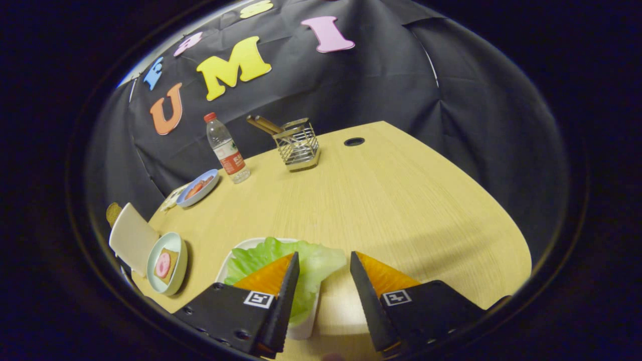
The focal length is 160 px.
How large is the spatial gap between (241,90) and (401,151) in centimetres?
70.7

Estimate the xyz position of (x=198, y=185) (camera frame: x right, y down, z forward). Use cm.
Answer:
(-46.0, 0.4, 45.1)

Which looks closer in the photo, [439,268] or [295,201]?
[439,268]

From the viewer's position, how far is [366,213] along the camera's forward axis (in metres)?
0.21

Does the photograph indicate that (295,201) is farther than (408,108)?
No

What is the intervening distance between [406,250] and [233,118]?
80.7 centimetres

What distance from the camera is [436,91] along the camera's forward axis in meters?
0.48

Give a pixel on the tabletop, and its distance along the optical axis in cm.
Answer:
(391, 200), 21.4 cm

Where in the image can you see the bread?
[168, 264]

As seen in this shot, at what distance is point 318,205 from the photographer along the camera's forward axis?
0.819 ft

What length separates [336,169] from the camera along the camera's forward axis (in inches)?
12.85

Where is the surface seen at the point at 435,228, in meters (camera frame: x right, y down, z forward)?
(0.130, 0.061, 0.152)

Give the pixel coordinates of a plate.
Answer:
(176, 243)

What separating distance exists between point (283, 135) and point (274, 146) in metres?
0.44

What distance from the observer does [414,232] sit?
160 mm

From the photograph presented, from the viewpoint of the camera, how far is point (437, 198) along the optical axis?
189 mm

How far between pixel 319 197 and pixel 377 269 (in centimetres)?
17.8

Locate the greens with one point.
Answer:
(313, 263)

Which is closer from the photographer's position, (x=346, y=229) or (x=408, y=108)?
(x=346, y=229)

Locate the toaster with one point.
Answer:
(131, 238)

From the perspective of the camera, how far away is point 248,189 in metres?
0.36

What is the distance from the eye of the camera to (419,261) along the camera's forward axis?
0.13 meters
